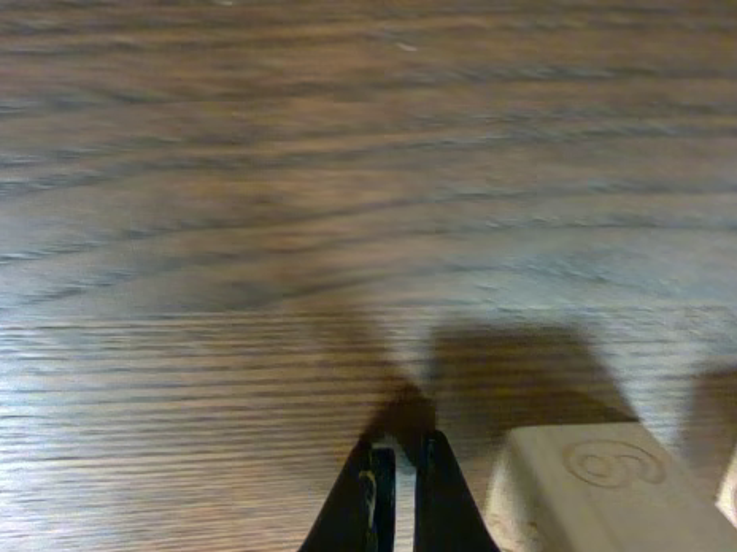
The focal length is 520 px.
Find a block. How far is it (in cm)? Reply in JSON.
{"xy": [598, 506], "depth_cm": 8.2}
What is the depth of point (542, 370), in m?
0.094
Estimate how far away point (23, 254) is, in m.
0.072
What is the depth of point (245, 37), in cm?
6.4
